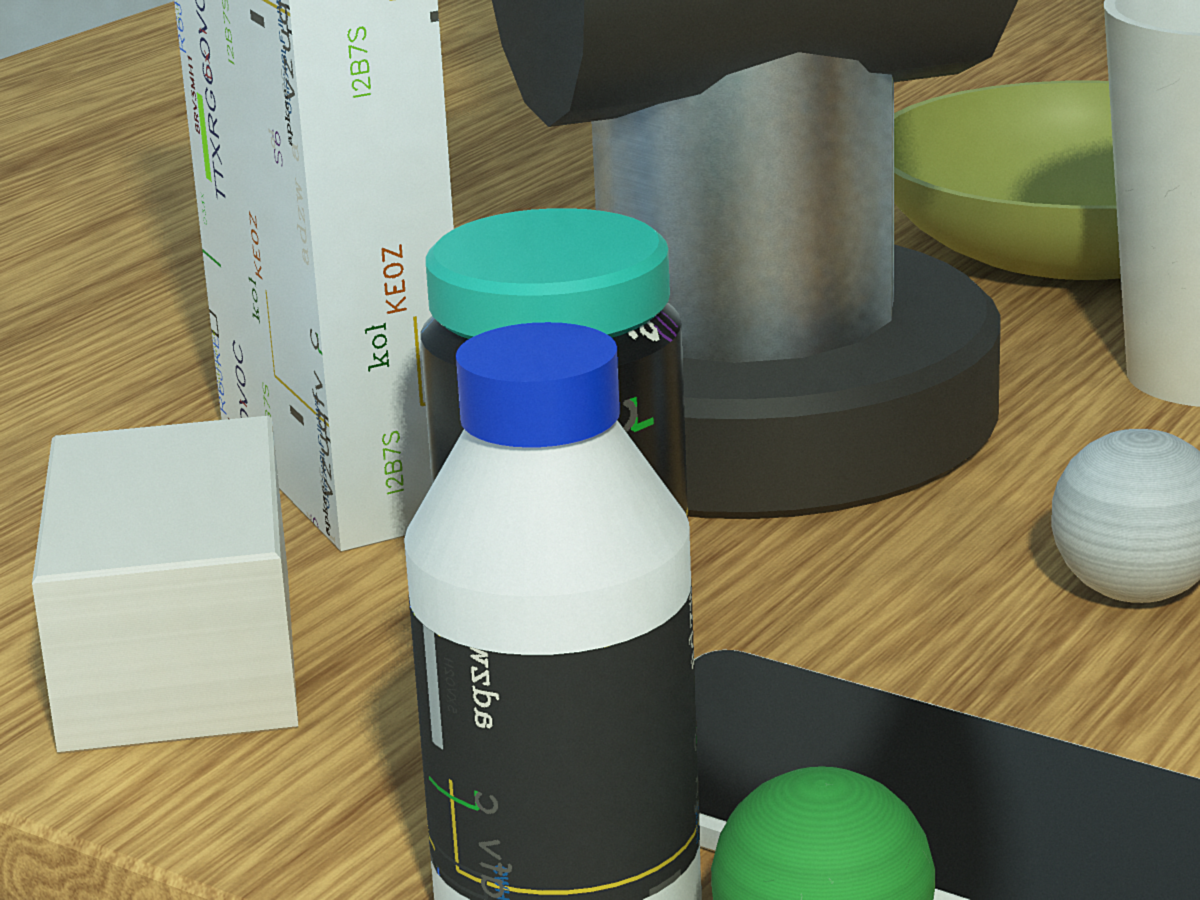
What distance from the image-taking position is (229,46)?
0.67 metres

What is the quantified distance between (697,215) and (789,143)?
3.2 cm

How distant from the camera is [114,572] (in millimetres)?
576

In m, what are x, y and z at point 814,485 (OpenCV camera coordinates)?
(0.057, 0.009, 0.685)

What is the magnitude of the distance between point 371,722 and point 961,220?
0.31m

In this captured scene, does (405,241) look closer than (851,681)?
No

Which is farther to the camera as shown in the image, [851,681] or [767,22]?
[767,22]

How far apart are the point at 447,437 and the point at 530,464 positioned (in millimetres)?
112

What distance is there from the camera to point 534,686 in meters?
0.48

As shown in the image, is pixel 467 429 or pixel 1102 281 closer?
pixel 467 429

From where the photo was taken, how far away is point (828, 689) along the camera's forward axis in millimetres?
588

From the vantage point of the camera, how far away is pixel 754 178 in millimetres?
681

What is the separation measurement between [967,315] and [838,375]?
5.7 cm

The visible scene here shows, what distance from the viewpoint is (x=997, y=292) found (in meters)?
0.84

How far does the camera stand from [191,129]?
0.72 metres

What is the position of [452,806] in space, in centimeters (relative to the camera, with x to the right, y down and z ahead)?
(-2.9, 6.9, 49.8)

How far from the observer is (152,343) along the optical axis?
83.2 cm
